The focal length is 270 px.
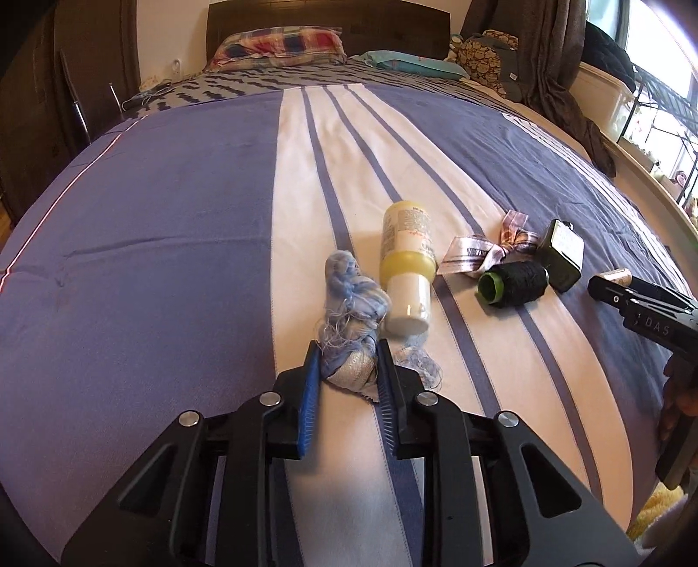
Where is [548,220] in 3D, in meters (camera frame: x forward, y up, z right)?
(0.223, 0.065, 0.209)

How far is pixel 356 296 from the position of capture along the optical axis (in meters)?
0.112

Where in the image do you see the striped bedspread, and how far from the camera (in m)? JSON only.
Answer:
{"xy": [174, 218], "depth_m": 0.182}

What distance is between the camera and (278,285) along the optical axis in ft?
0.487

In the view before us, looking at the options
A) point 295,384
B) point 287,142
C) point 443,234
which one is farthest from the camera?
point 287,142

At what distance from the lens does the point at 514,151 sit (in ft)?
1.179

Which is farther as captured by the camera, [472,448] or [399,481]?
[399,481]

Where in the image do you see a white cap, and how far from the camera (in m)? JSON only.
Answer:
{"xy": [408, 304], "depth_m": 0.122}

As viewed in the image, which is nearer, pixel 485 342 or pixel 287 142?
pixel 485 342

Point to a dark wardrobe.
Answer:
[66, 87]

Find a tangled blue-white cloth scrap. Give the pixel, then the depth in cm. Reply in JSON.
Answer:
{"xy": [349, 296], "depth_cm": 11.2}

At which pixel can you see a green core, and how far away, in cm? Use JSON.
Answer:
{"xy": [494, 288], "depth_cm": 14.3}

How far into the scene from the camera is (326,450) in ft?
0.313

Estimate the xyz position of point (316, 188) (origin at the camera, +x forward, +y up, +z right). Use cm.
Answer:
(21.7, 7.9, -2.9)

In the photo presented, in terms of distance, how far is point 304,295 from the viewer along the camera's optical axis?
145mm

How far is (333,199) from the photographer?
0.681 feet

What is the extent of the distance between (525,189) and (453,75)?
128.4 cm

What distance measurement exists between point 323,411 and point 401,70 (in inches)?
55.01

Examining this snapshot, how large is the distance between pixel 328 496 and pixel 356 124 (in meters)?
0.395

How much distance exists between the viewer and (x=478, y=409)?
0.109m

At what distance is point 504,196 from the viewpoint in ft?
0.778

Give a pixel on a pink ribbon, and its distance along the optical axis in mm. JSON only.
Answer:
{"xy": [476, 255], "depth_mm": 152}

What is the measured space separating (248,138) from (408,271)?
286 mm
